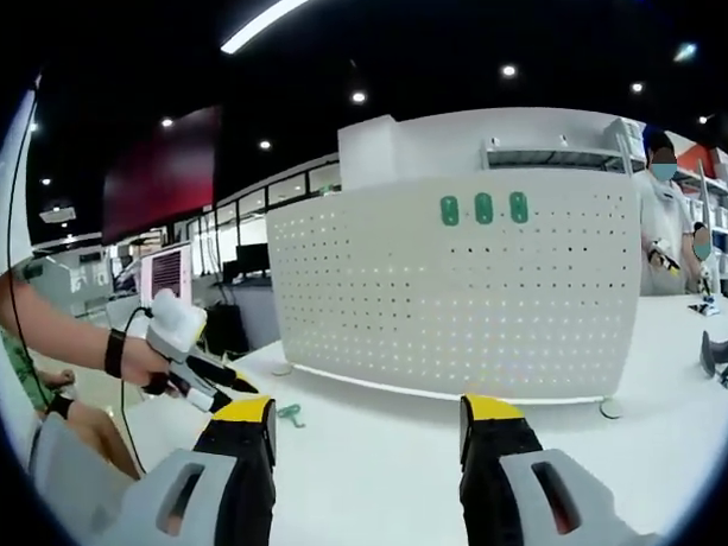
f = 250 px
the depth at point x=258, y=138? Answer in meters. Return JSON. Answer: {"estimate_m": 3.26}
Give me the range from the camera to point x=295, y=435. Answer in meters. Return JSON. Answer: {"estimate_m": 0.32}
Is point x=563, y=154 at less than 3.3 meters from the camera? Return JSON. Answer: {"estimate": true}
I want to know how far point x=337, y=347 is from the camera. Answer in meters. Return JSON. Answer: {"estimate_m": 0.49}
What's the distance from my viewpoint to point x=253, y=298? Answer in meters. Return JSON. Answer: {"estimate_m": 2.32}
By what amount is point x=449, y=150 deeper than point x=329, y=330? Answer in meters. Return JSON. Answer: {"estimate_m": 1.99}
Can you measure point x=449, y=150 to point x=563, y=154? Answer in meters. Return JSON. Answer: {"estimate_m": 1.29}
